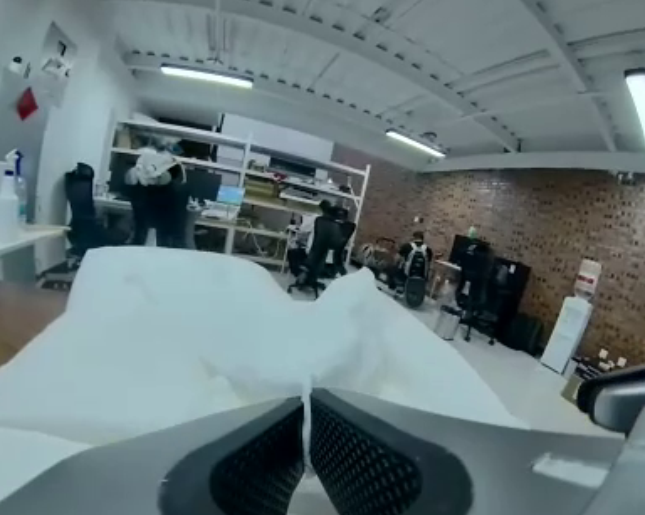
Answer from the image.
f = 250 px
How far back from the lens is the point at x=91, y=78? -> Around 1.74 m
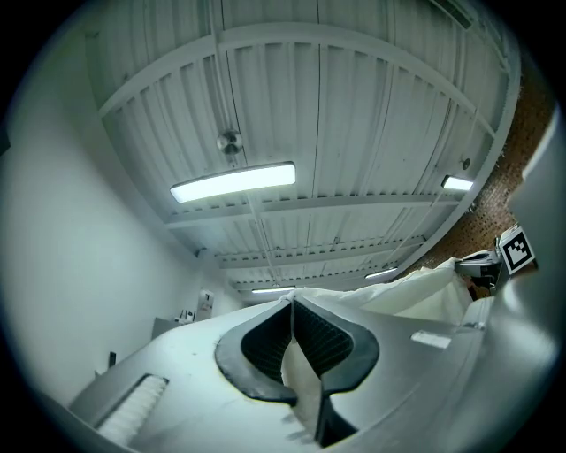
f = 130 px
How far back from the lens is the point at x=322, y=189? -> Around 1.58 m
